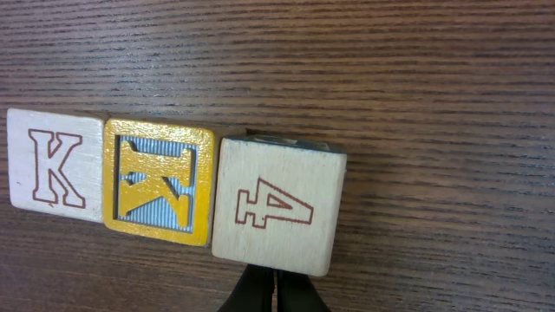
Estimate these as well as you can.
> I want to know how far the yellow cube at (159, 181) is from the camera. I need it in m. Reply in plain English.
About 0.069 meters from the camera.
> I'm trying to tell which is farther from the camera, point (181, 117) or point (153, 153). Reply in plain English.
I'd go with point (181, 117).
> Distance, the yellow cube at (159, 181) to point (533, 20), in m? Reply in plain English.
Roughly 0.111 meters.
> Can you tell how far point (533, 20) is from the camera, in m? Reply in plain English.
Estimated at 0.079 meters.
